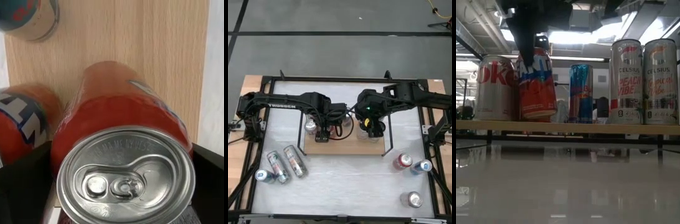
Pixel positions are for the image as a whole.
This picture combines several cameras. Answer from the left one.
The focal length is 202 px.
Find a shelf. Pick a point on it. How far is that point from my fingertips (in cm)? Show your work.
Where the fingertips would meet: at (113, 149), depth: about 11.0 cm
Shelf: at (167, 56), depth: about 19.5 cm
Ahead = object depth - fingertip depth = 19.5 - 11.0 = 8.5 cm
Right of the fingertips: about 6.0 cm
Down from the fingertips: about -7.5 cm
Distance = sqrt(ahead^2 + right^2 + down^2) = sqrt(8.5^2 + 6.0^2 + (-7.5)^2) = 12.8 cm
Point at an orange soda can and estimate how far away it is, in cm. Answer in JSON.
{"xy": [121, 162], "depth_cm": 7.4}
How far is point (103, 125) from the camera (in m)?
0.073
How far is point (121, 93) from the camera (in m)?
0.083
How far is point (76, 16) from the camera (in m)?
0.188
